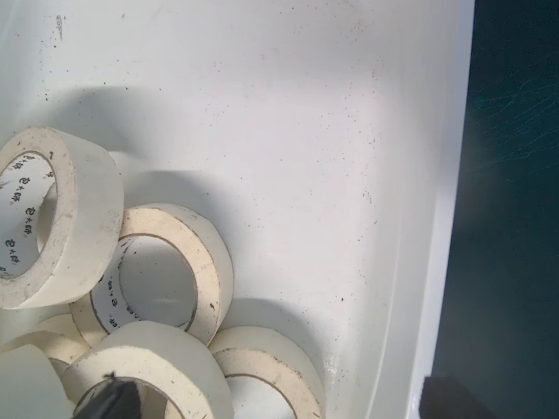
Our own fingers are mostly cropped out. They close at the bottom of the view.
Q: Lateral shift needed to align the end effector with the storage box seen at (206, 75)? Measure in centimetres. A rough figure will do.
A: 5 left
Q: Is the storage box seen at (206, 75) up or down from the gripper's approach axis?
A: up
